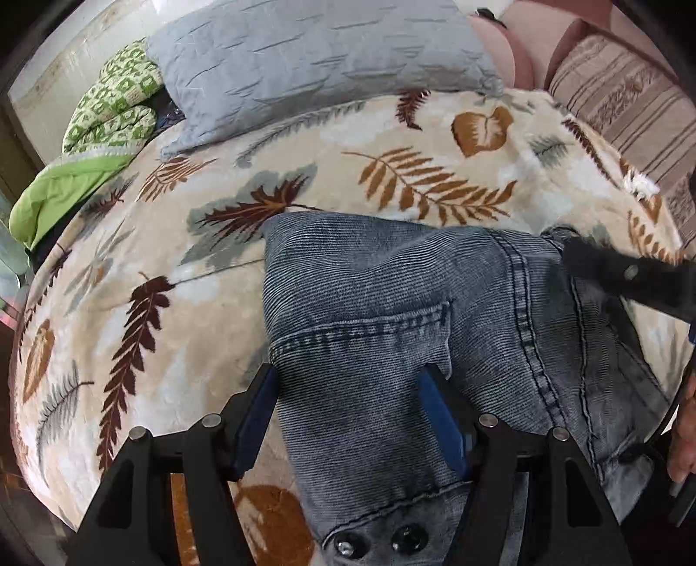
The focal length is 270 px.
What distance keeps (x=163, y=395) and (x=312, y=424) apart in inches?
4.95

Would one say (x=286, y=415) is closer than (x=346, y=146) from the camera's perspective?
Yes

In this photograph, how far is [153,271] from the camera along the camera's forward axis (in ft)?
0.698

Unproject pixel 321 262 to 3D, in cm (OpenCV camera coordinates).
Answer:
(-1.2, -1.7, 12.3)

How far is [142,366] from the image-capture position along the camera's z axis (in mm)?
163

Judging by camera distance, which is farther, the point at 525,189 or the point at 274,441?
the point at 525,189

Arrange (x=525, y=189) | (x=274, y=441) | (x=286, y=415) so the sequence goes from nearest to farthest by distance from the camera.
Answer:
(x=286, y=415)
(x=274, y=441)
(x=525, y=189)

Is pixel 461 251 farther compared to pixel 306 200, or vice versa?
pixel 306 200

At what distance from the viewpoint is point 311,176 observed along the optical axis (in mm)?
255

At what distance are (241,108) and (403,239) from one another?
1.169 ft

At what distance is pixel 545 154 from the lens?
0.260 metres

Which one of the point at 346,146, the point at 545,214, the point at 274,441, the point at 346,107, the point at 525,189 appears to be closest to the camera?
the point at 274,441

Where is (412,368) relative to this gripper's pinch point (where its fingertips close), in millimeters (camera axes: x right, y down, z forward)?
(29, -5, -19)

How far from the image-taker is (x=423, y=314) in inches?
4.42

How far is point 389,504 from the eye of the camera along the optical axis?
3.69 inches

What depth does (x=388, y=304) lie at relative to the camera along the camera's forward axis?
11.3cm

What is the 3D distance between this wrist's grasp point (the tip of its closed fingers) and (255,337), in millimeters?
73

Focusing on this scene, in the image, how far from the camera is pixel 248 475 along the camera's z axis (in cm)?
12.6

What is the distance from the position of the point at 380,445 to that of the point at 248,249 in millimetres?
173

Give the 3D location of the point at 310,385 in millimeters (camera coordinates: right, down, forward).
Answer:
(-16, 37, 112)

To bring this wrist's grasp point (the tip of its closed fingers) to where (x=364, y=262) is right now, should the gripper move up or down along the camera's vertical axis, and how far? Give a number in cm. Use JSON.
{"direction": "up", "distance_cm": 5.2}

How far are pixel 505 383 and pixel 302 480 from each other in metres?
0.105

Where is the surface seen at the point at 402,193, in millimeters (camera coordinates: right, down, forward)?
(51, -98, 230)

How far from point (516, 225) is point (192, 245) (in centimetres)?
30.0

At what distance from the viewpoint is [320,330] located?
0.368 ft

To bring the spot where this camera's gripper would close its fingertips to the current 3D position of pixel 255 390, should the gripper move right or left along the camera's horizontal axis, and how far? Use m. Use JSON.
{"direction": "left", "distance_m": 0.034}

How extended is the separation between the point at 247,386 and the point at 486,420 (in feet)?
0.448
